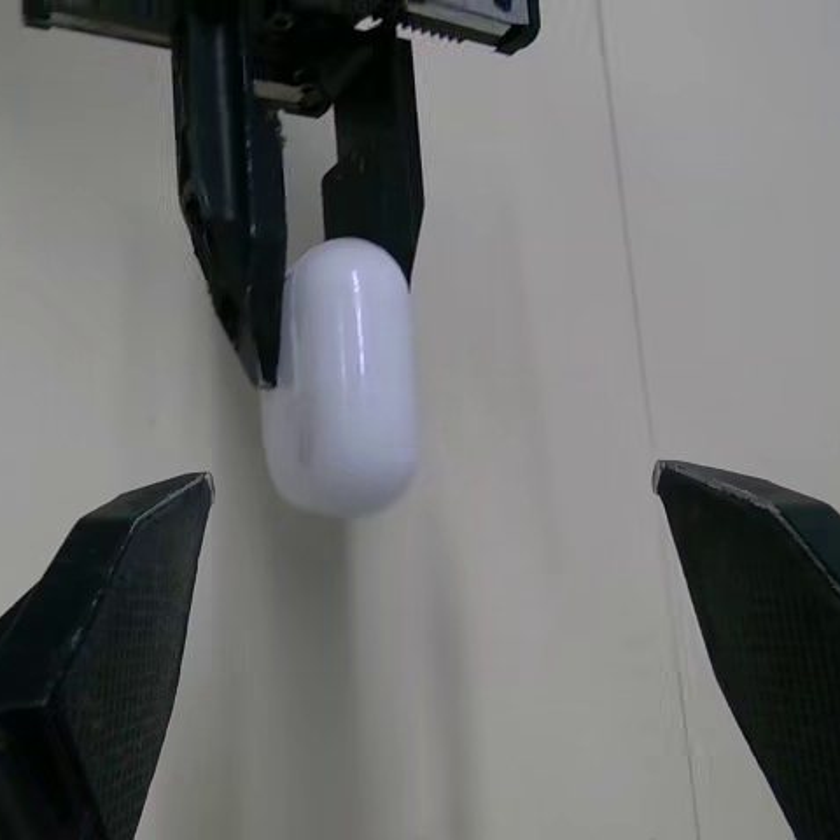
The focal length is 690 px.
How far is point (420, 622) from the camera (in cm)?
24.8
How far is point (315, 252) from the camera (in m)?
0.129
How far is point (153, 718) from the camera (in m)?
0.077
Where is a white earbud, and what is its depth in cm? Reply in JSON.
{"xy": [338, 415], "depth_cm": 11.5}
